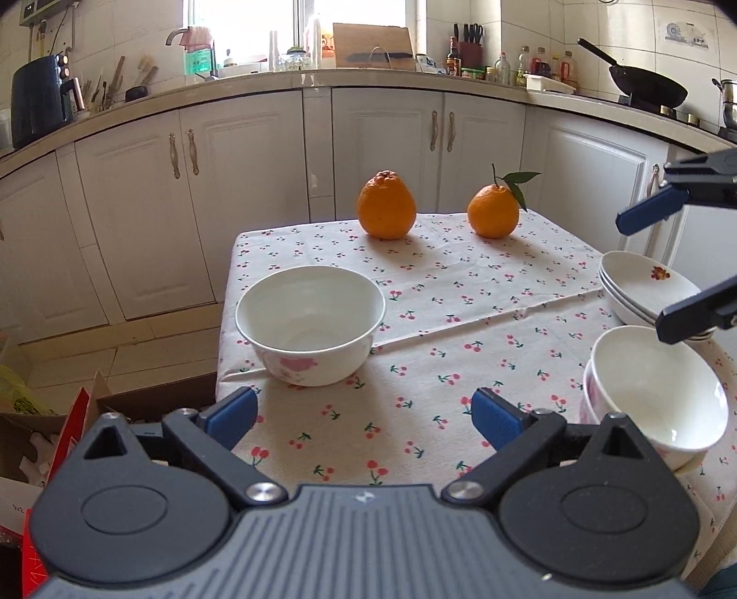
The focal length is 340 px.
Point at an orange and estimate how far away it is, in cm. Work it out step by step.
Pixel: (387, 211)
Edges: (367, 182), (404, 236)
Apparent span = √((404 − 367)² + (236 − 182)²) = 65 px
Real span ≈ 9.0 cm
Depth = focal length × real span / apparent span = 340 × 9.0 / 65 = 47.1 cm
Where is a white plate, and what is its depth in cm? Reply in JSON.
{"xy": [651, 285], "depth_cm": 35.6}
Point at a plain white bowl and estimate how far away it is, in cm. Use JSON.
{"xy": [635, 379], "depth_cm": 19.8}
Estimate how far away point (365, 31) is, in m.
1.145
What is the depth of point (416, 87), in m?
0.941
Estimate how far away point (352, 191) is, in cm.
109.9
